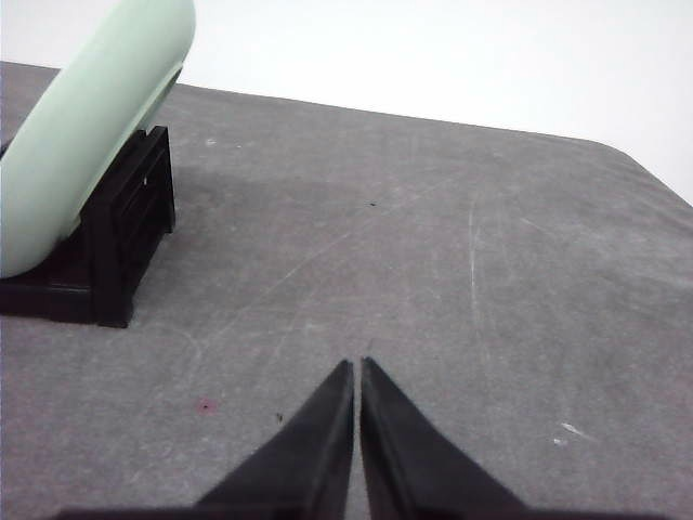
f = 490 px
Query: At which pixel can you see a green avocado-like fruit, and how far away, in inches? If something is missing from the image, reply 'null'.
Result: null
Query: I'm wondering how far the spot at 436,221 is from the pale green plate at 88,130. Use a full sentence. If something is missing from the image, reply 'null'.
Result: The estimated distance from the spot at 436,221 to the pale green plate at 88,130 is 11.8 in.
